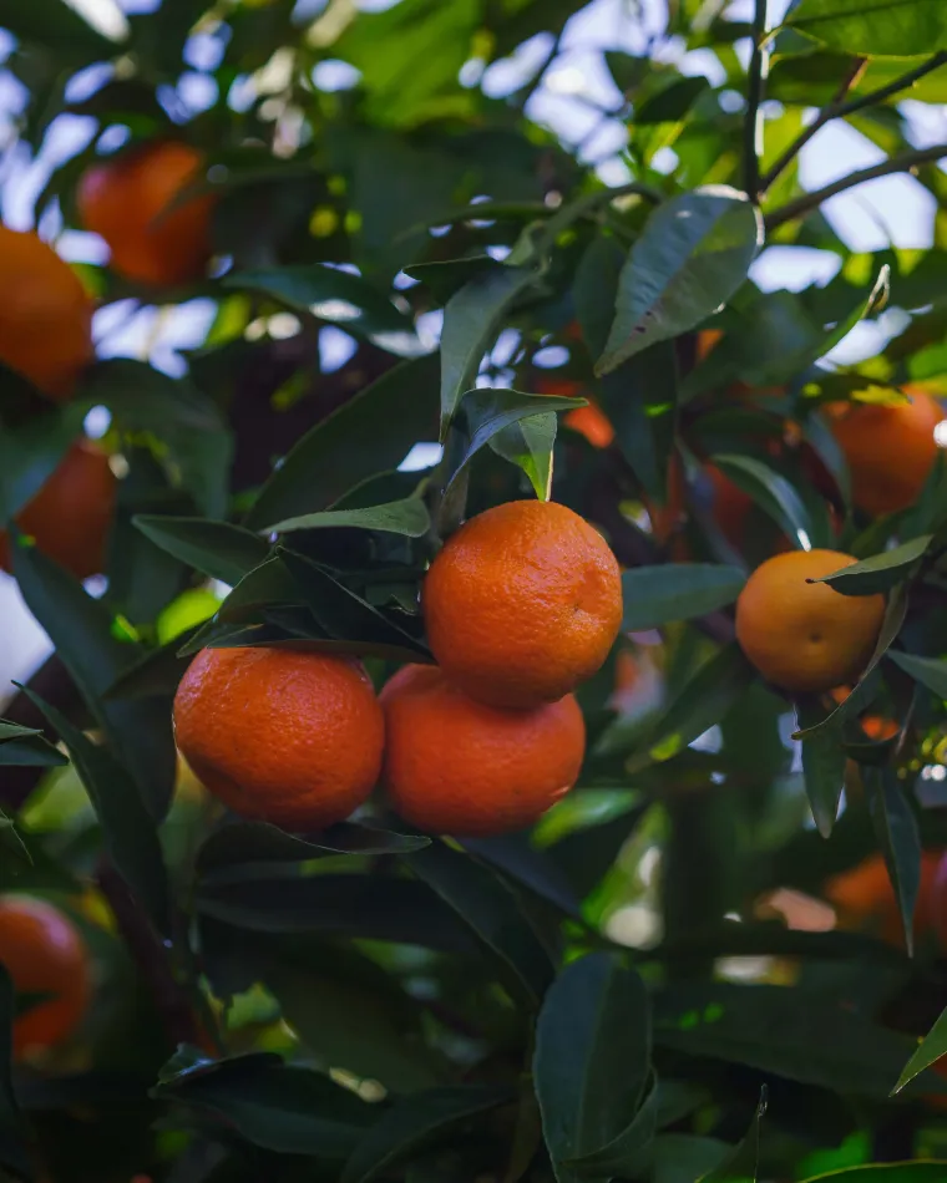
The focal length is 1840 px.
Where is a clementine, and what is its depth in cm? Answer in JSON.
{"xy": [523, 603], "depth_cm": 49.9}
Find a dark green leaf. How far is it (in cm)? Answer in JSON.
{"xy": [116, 815], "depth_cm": 55.9}
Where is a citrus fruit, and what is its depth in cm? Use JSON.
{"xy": [474, 757], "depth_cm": 53.0}
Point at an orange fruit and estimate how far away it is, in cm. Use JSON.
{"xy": [279, 734], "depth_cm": 51.2}
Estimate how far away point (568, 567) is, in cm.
50.1
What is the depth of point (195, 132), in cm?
77.2
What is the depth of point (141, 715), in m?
0.595
